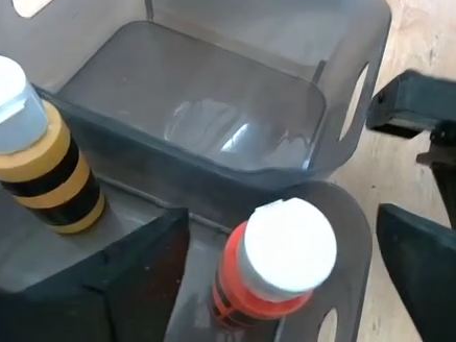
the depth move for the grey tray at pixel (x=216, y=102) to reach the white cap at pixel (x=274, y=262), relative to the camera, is closer
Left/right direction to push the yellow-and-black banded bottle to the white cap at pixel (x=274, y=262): right.
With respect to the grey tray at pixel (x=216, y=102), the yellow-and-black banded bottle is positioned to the left in the frame.
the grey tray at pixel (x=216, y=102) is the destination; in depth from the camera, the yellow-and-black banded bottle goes farther
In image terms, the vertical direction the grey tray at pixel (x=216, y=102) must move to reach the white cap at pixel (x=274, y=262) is down.
